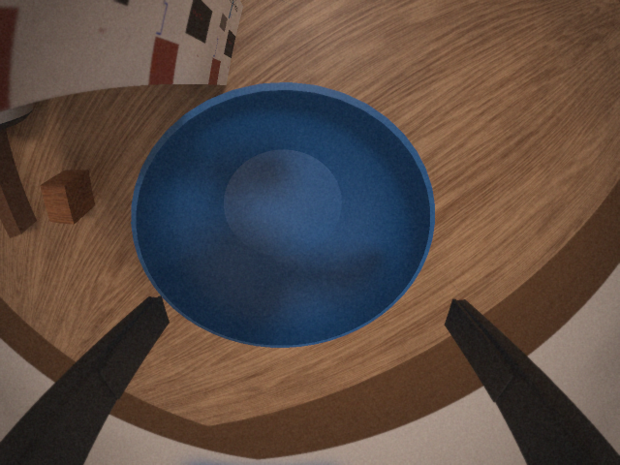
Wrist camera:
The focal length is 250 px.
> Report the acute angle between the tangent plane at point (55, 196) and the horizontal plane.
~0°
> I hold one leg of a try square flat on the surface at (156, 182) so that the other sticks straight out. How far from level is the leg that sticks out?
~15°
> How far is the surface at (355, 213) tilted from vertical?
~55°
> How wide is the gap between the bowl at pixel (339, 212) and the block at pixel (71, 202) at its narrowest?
~0.072 metres
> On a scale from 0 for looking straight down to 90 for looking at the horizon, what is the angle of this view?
~32°
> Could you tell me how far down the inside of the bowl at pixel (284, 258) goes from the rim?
~0.051 metres
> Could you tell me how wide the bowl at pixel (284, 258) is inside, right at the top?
~0.141 metres
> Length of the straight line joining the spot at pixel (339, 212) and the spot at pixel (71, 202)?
~0.180 metres
